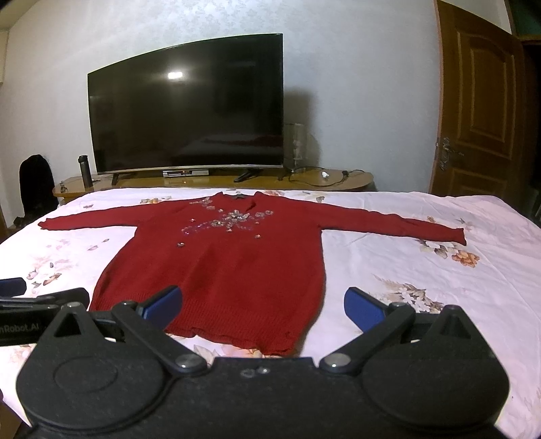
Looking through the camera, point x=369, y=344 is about 64 mm away.
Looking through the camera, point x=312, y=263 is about 451 mm away.
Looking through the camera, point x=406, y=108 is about 1249 mm away.
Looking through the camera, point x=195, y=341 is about 298 mm away.
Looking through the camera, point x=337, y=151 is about 1440 mm away.
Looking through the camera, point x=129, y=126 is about 1198 mm away.
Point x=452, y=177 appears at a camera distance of 1248 mm.
